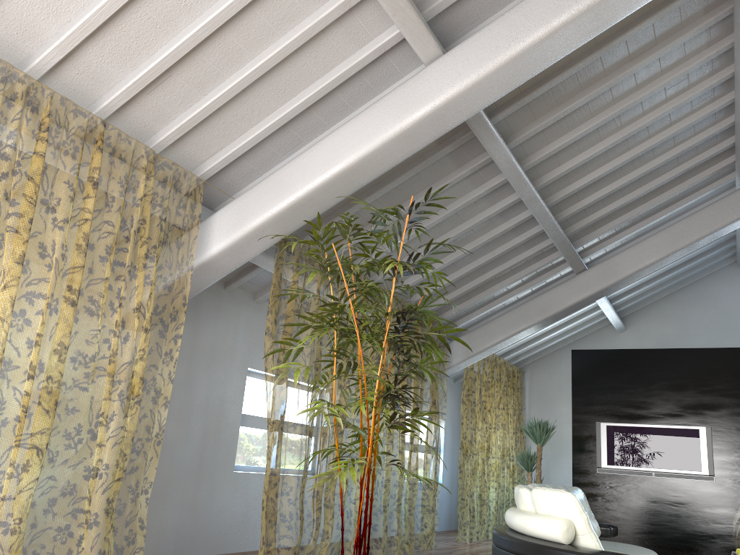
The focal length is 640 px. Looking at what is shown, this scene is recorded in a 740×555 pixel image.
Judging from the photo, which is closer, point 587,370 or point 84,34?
point 84,34

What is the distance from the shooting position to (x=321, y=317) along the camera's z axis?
361cm

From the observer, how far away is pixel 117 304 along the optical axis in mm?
8715

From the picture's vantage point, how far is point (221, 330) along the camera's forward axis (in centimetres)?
566

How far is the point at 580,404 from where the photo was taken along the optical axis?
28.3 feet

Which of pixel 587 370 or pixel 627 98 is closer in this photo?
pixel 627 98

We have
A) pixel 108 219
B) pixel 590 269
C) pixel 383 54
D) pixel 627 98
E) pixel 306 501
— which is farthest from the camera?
pixel 108 219

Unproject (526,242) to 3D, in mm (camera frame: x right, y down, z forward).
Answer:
(1712, -383, 7011)

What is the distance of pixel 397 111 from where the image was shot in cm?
390

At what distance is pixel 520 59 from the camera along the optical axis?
3678 mm

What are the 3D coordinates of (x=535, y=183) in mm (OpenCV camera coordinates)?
(1538, -872, 5971)

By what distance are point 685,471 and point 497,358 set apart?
245 inches

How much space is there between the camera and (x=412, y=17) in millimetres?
3579

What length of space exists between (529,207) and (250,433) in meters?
3.38

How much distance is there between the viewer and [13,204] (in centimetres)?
904

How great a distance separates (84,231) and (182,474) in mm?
11621

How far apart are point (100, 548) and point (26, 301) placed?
3626 millimetres

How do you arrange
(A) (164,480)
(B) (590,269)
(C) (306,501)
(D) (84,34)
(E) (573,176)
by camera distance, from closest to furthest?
(D) (84,34) → (A) (164,480) → (E) (573,176) → (B) (590,269) → (C) (306,501)

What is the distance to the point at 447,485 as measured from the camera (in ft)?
32.3

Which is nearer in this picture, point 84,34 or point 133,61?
point 84,34

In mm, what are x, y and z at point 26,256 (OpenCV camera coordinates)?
(-4786, -297, 8926)

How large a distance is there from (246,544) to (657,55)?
5335 millimetres

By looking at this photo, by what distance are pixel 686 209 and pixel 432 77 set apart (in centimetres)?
512
